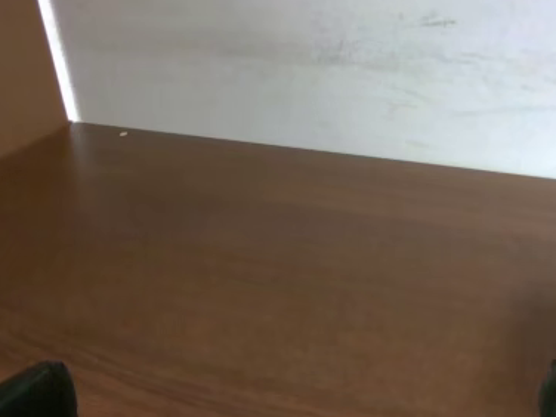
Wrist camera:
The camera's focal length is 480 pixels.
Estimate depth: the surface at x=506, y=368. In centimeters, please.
It's roughly 31.1 cm from the lens.
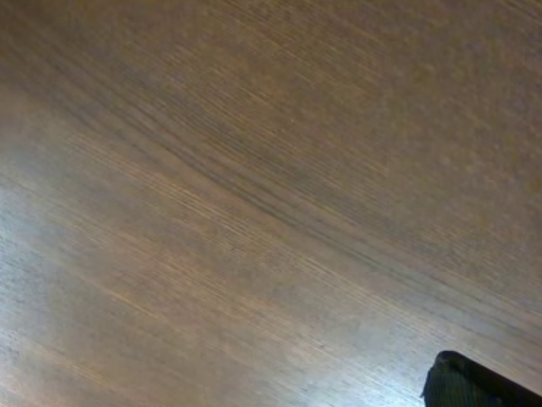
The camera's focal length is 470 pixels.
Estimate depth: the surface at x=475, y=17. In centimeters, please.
It's roughly 27.0 cm from the lens.
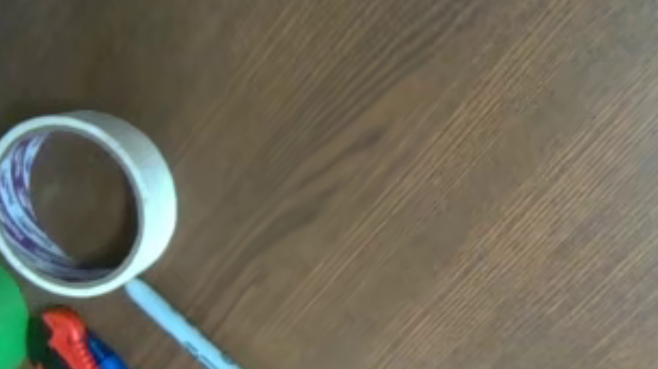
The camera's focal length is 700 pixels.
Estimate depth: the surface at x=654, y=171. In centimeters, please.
It's roughly 29.9 cm from the lens.
